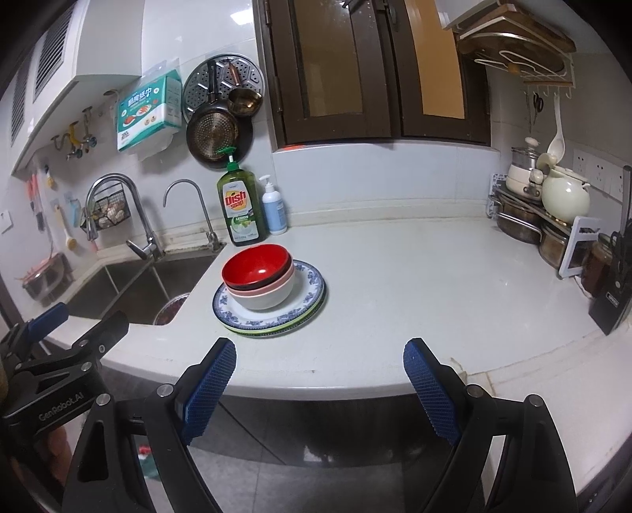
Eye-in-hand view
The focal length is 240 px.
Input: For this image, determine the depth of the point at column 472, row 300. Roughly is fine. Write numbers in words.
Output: Three hundred ninety-two millimetres.
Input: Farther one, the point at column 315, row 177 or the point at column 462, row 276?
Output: The point at column 315, row 177.
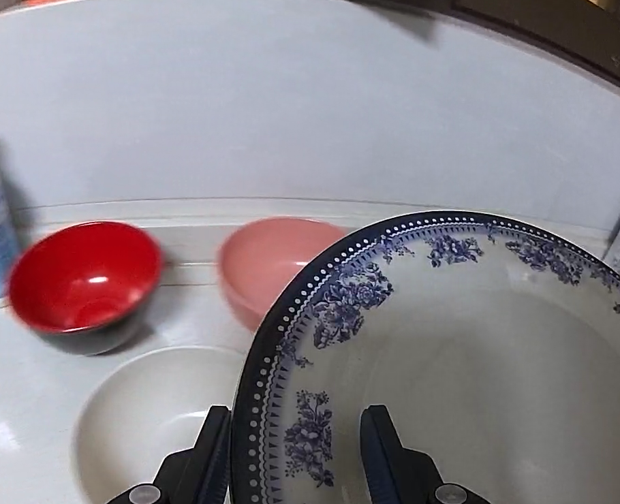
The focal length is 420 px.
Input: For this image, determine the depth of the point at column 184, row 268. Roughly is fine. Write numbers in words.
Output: Three hundred seventy-eight millimetres.
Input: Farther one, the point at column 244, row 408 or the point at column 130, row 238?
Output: The point at column 130, row 238.
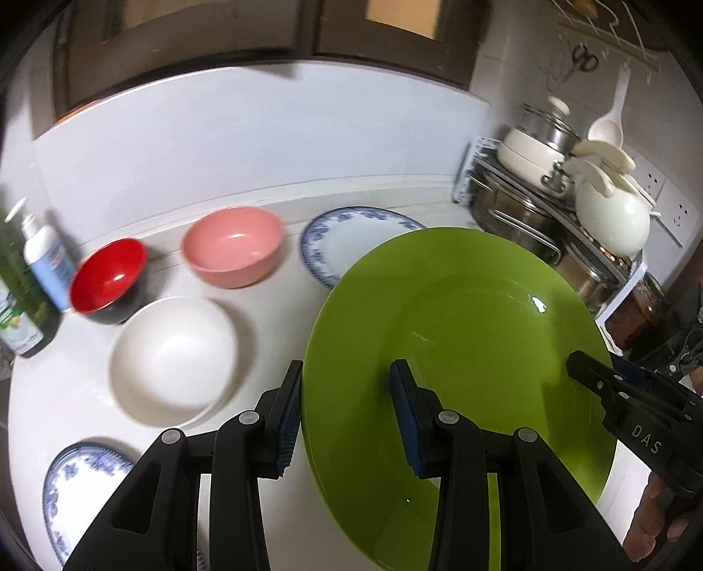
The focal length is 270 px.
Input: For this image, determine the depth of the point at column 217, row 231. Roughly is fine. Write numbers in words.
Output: Three hundred twenty-three millimetres.
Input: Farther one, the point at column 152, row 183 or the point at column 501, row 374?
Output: The point at column 152, row 183.
